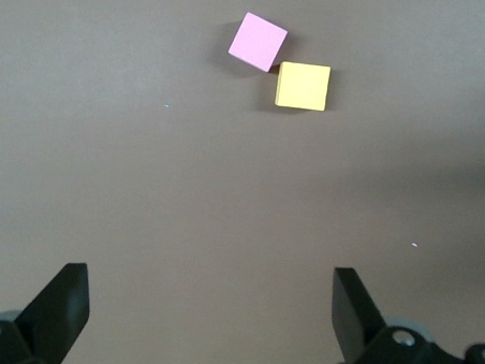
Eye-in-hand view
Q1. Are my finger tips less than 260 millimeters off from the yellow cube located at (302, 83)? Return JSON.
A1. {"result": false}

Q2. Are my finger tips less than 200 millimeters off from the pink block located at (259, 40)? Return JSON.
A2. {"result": false}

